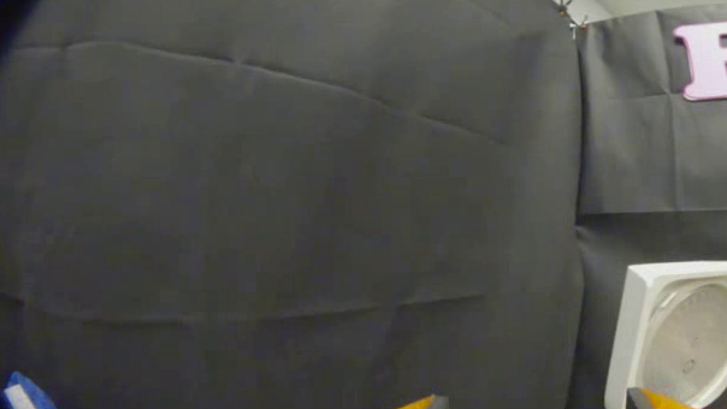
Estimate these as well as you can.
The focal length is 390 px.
viewer distance to the spot at (266,393)	553 millimetres
less depth (the spot at (602,154) vs the spot at (580,71))	the spot at (602,154)
depth to the spot at (216,360)	527 millimetres
distance between the spot at (699,320) and the spot at (266,393)	663 millimetres
camera proximity the spot at (271,182) vs the spot at (699,320)	the spot at (699,320)
Euclidean distance the spot at (271,182) to the spot at (602,154)	937 millimetres
the spot at (377,261) depth estimate	690 millimetres
dist the spot at (216,360) to the spot at (377,261)	348 millimetres
